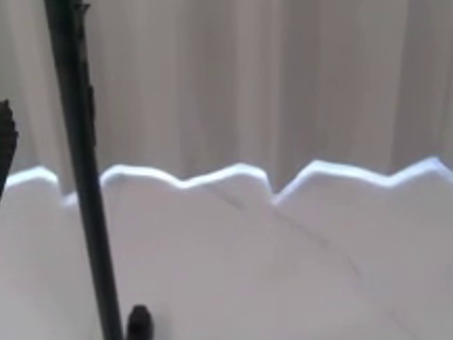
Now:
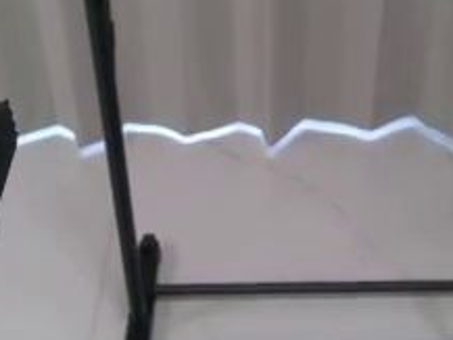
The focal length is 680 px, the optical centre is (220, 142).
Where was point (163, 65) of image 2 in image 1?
[158, 102]
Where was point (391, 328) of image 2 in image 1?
out of view
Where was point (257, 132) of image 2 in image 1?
[262, 175]
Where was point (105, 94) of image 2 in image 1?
[81, 176]
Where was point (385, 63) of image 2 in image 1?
[407, 101]
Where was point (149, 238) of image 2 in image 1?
[139, 311]
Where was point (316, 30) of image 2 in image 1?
[330, 64]
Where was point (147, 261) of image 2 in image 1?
out of view
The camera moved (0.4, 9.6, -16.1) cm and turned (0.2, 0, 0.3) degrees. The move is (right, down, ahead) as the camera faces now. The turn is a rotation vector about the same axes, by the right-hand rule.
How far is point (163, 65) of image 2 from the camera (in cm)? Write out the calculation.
Match in image 1: (158, 102)
Lens distortion: small
Without the rotation = (158, 102) rotated by (-0.2, 0, -0.3) degrees = (158, 105)
Shift in y = 105 − 65 = 40 px
Pixels from centre = 105 − 142 = -37 px
Depth = (focal length × move down − pixels from centre × move ahead) / shift = (680 × 9.6 − (-37) × (-16.1)) / 40 = (6528 − 595.7) / 40 = 5932.3 / 40 = 148.3 cm
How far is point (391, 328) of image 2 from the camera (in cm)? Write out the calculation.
Match in image 1: out of view, so can't triangulate
Depth by eye ≈ 107.2 cm
